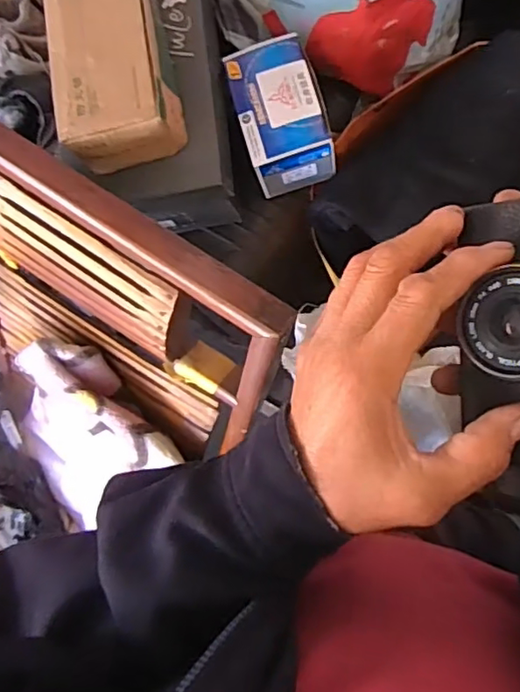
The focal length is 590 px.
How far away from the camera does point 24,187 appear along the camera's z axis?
0.547 meters

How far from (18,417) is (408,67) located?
0.743 meters

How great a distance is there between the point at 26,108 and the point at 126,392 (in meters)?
0.418

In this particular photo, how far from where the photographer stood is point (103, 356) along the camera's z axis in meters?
0.724

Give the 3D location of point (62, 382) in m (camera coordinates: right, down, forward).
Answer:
(-0.244, 0.045, 0.732)

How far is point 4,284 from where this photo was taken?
2.458 feet

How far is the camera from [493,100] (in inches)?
23.86

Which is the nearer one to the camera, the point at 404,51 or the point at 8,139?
the point at 8,139

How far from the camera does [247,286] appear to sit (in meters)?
0.520

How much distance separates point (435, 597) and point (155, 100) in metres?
0.477

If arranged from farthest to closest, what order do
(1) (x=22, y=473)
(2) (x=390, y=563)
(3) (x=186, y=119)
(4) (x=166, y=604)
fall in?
(1) (x=22, y=473), (3) (x=186, y=119), (2) (x=390, y=563), (4) (x=166, y=604)

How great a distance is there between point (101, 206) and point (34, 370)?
0.924ft

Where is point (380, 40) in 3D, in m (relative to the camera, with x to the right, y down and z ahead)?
(0.129, -0.327, 0.616)

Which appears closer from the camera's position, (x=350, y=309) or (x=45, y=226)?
(x=350, y=309)

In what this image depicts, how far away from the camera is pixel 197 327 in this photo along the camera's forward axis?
0.641m

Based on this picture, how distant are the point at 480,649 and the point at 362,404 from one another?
0.138 meters

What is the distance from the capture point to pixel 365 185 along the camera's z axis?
0.608 metres

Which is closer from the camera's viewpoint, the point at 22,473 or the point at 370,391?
the point at 370,391

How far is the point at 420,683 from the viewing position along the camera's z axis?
26.4cm

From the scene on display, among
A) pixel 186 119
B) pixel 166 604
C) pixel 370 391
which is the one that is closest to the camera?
pixel 370 391

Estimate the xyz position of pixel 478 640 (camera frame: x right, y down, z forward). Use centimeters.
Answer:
(10.6, 14.2, 28.6)

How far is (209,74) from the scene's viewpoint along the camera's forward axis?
0.597 meters

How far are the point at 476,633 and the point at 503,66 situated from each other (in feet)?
1.864
